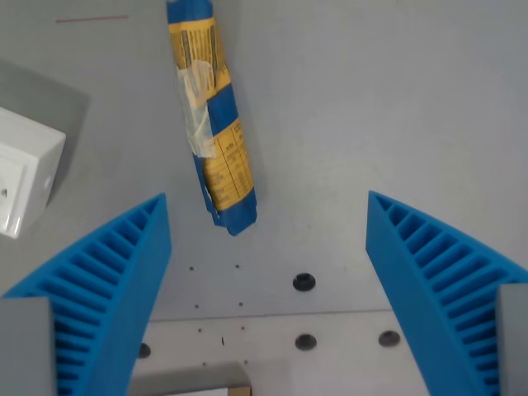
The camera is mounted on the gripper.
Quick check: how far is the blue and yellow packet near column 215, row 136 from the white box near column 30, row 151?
11.2 centimetres

